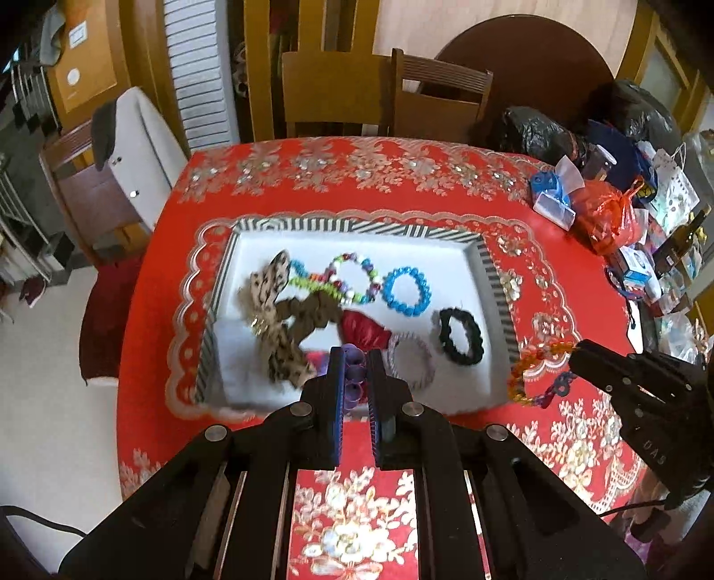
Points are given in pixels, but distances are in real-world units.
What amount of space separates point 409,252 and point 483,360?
16.8 cm

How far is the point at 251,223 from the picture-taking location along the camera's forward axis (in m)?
0.323

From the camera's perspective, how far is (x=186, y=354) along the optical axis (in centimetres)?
26.0

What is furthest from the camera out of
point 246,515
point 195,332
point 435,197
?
point 435,197

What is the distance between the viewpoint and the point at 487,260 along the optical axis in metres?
0.329

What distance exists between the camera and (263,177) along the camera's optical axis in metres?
0.423

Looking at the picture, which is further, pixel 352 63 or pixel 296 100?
pixel 296 100

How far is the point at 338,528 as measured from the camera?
18.7cm

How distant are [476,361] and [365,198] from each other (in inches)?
11.32

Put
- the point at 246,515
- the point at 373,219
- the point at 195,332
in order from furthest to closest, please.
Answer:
the point at 373,219 > the point at 195,332 > the point at 246,515

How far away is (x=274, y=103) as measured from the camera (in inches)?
31.38

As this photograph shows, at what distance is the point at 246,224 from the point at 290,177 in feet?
0.503

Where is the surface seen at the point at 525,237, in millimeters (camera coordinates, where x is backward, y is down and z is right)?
(-416, -97, 305)

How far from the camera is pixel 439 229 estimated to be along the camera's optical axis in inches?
13.32

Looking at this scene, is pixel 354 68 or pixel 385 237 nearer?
pixel 385 237

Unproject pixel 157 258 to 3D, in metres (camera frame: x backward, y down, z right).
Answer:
(-0.321, -0.047, -0.282)

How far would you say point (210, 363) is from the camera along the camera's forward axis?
241 millimetres

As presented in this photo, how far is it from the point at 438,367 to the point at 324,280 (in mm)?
161

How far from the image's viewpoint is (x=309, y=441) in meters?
0.065

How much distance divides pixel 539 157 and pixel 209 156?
0.957 meters

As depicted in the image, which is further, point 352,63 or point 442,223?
point 352,63

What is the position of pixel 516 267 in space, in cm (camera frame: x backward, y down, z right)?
(-37.4, -3.8, 25.5)

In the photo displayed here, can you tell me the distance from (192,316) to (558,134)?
114.6cm
